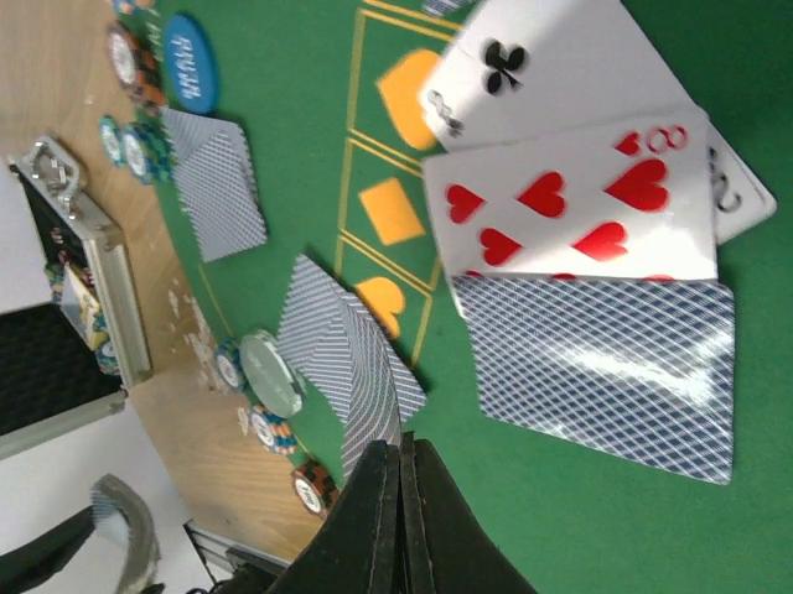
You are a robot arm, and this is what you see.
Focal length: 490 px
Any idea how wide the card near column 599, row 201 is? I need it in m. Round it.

The width of the card near column 599, row 201 is 0.04m.

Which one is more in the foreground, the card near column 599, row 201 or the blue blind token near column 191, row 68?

Of the card near column 599, row 201 and the blue blind token near column 191, row 68, the lower depth value goes to the card.

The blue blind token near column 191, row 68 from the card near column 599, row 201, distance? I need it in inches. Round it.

A straight line from the blue blind token near column 191, row 68 to the card near column 599, row 201 would be 9in long.

